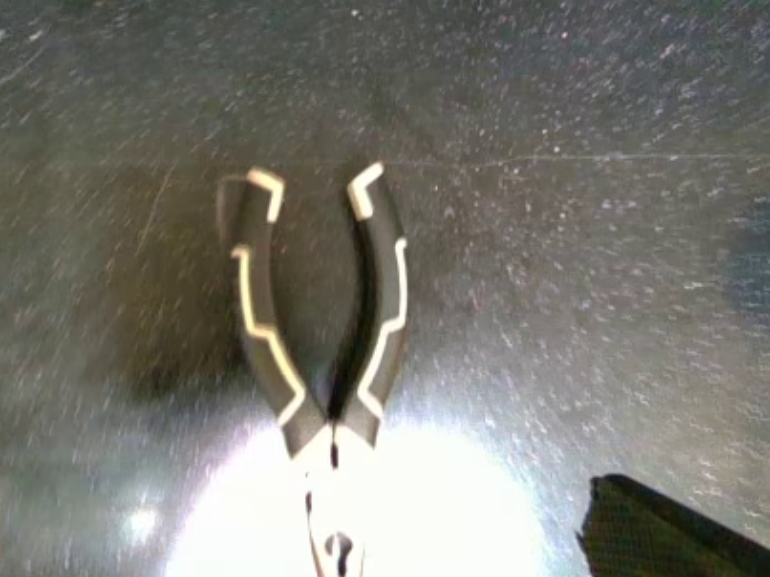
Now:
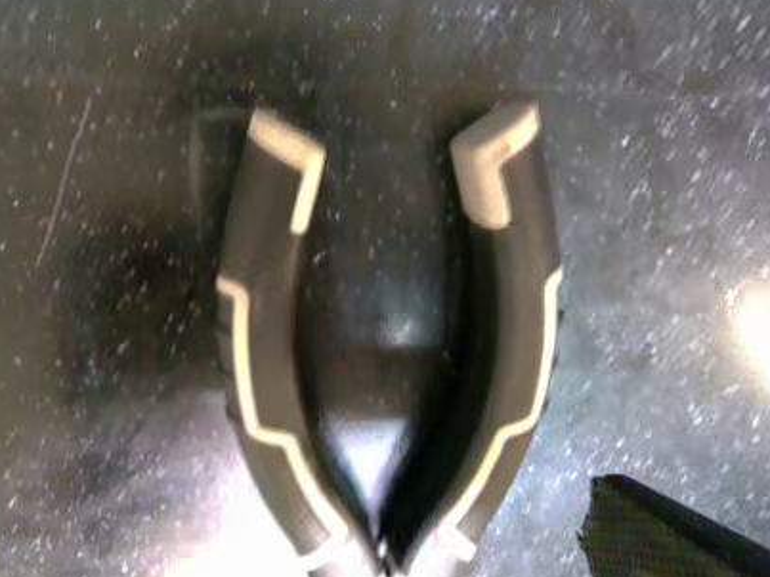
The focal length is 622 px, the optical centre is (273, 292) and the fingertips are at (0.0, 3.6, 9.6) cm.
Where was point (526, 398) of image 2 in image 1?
[395, 306]
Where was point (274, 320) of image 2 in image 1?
[262, 265]
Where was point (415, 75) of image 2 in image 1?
[327, 158]
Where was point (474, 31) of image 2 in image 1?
[354, 137]
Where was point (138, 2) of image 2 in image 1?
[194, 128]
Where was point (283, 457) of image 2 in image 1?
[267, 345]
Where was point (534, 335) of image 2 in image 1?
[393, 273]
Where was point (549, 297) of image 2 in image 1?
[398, 252]
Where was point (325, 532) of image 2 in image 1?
[292, 393]
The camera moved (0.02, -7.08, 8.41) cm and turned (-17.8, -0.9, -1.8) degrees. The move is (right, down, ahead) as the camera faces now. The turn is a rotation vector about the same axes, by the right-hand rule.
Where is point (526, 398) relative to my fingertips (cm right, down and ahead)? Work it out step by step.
In image 1: (395, 306)
Lens distortion: small
Without the rotation = (395, 306) rotated by (17.8, 0.9, 1.8) degrees = (413, 112)
Shift in y = 112 - 398 = -286 px
Pixels from centre = 112 - 292 = -180 px
Depth = (focal length * move down - pixels from centre * move ahead) / shift = (622 * (-7.08) - (-180) * 8.41) / (-286) = (-4403.76 - (-1513.8)) / (-286) = -2889.96 / (-286) = 10.1 cm
Right of the camera = (x - centre x) * depth / focal length = (526 - 273) * 10.1 / 622 = 4.1 cm
Down from the camera = (y - centre y) * depth / focal length = (398 - 292) * 10.1 / 622 = 1.7 cm
Offset = (right, down, depth) - fingertips = (4.1, 1.7, 10.1) - (0.0, 3.6, 9.6) = (4.1, -1.9, 0.5) cm
Between the fingers? maybe
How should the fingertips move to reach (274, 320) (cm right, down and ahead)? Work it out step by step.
In image 1: (262, 265)
Lens distortion: small
Without the rotation = (262, 265) rotated by (17.8, 0.9, 1.8) degrees = (276, 62)
Shift in y = 62 - 320 = -258 px
Pixels from centre = 62 - 292 = -230 px
Depth = (focal length * move down - pixels from centre * move ahead) / shift = (622 * (-7.08) - (-230) * 8.41) / (-258) = (-4403.76 - (-1934.3)) / (-258) = -2469.46 / (-258) = 9.6 cm
Right of the camera = (x - centre x) * depth / focal length = (274 - 273) * 9.6 / 622 = 0.0 cm
Down from the camera = (y - centre y) * depth / focal length = (320 - 292) * 9.6 / 622 = 0.4 cm
Offset = (right, down, depth) - fingertips = (0.0, 0.4, 9.6) - (0.0, 3.6, 9.6) = (0.0, -3.2, 0.0) cm
Between the fingers? no
